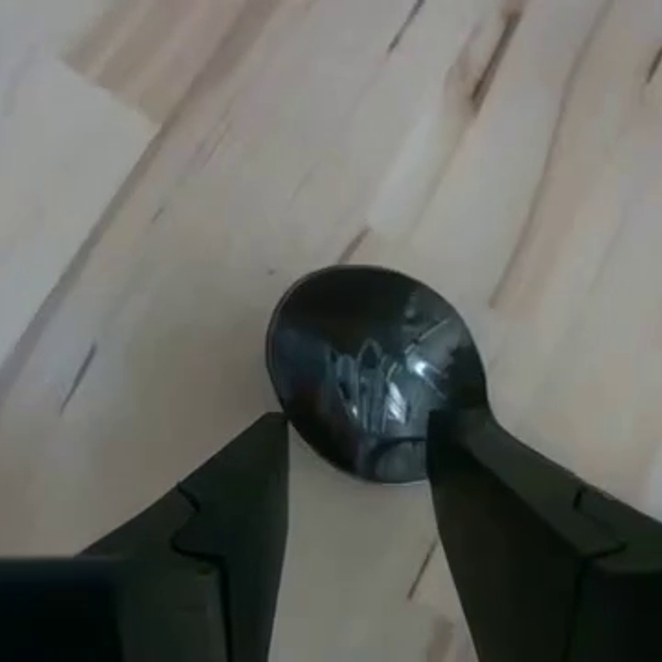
Operator: Relative to the gripper's current aim, how far over and up or down is the metal spoon?
Robot: right: 1 mm, up: 15 mm
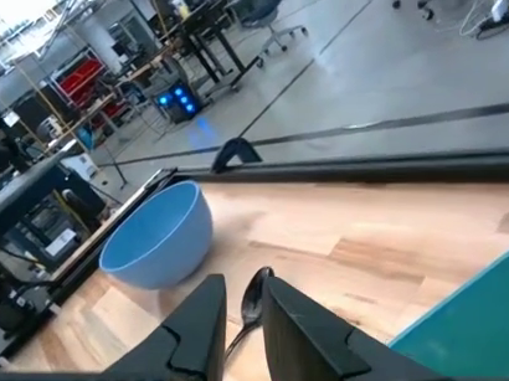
Operator: Relative to the gripper's current aim, how far over and up or down is the black utensil?
Robot: right: 29 mm, down: 130 mm
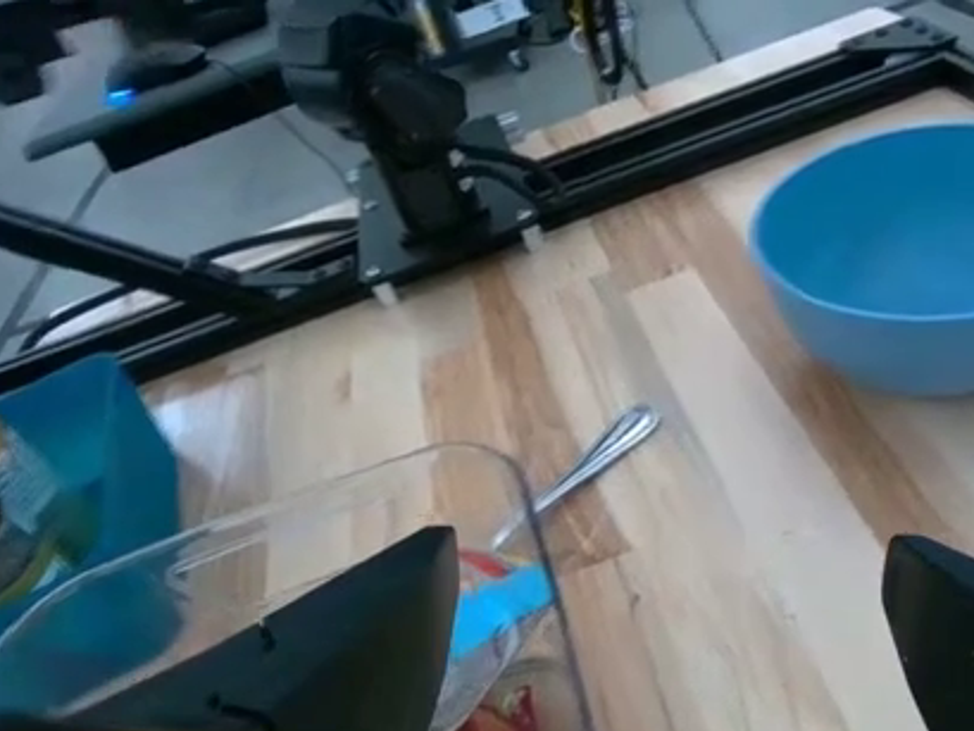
Operator: Relative to the gripper's current aim, how far over and up or down is the blue bowl at [944, 236]?
Robot: right: 156 mm, up: 12 mm
